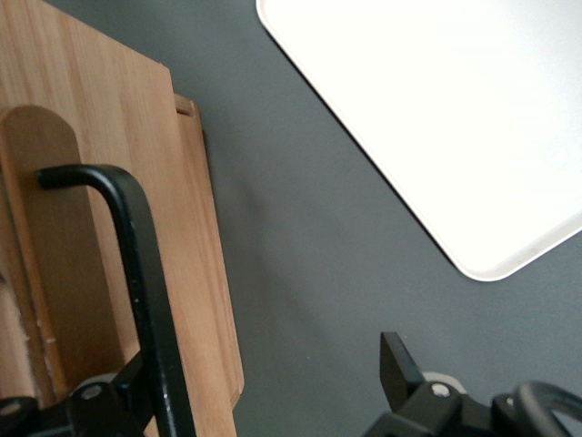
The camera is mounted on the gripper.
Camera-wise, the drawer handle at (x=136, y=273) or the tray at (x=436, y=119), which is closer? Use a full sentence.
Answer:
Of the drawer handle at (x=136, y=273) and the tray at (x=436, y=119), nearest the camera position is the drawer handle.
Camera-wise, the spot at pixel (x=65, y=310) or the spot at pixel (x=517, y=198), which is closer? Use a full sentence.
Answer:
Of the spot at pixel (x=65, y=310) and the spot at pixel (x=517, y=198), nearest the camera position is the spot at pixel (x=65, y=310).
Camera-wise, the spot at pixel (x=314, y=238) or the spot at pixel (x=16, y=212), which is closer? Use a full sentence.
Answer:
Of the spot at pixel (x=314, y=238) and the spot at pixel (x=16, y=212), nearest the camera position is the spot at pixel (x=16, y=212).
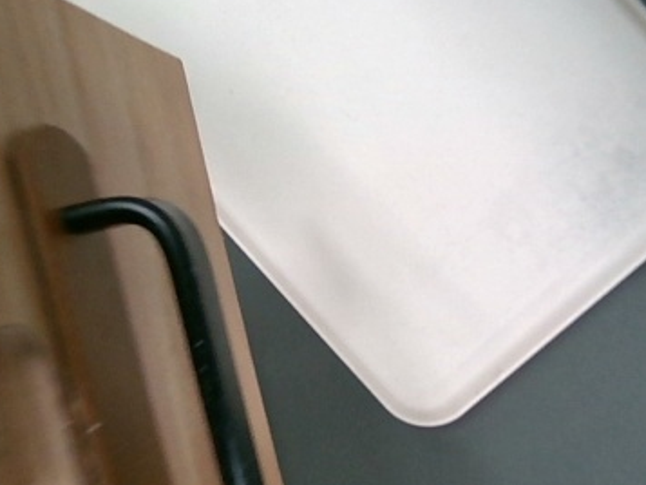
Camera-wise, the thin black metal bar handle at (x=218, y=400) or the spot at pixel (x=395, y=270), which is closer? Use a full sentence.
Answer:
Of the thin black metal bar handle at (x=218, y=400) and the spot at pixel (x=395, y=270), nearest the camera position is the thin black metal bar handle at (x=218, y=400).
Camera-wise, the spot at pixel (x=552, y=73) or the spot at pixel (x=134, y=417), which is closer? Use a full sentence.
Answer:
Of the spot at pixel (x=552, y=73) and the spot at pixel (x=134, y=417), nearest the camera position is the spot at pixel (x=134, y=417).
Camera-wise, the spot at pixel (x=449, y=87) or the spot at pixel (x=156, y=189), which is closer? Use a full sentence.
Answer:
Of the spot at pixel (x=449, y=87) and the spot at pixel (x=156, y=189), nearest the camera position is the spot at pixel (x=156, y=189).
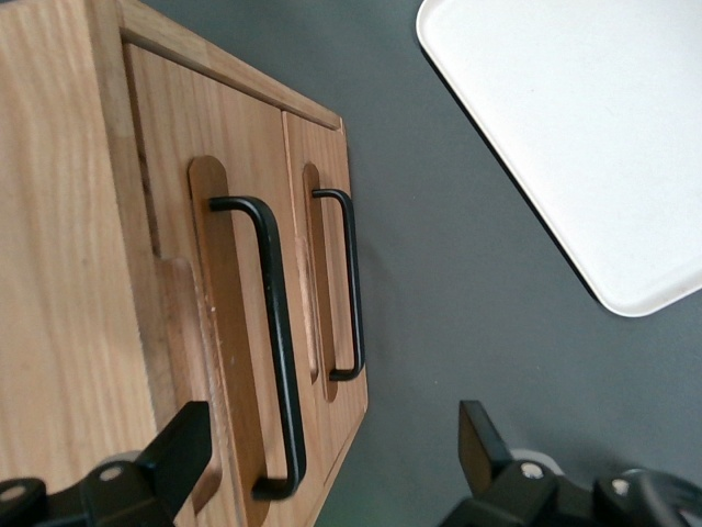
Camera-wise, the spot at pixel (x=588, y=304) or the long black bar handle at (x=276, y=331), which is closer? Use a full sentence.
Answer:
Of the spot at pixel (x=588, y=304) and the long black bar handle at (x=276, y=331), nearest the camera position is the long black bar handle at (x=276, y=331).
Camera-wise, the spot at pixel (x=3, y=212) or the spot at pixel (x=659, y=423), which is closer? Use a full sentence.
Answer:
Of the spot at pixel (x=3, y=212) and the spot at pixel (x=659, y=423), nearest the camera position is the spot at pixel (x=3, y=212).
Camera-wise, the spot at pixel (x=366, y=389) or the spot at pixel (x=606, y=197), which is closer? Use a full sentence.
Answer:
Of the spot at pixel (x=366, y=389) and the spot at pixel (x=606, y=197), nearest the camera position is the spot at pixel (x=606, y=197).
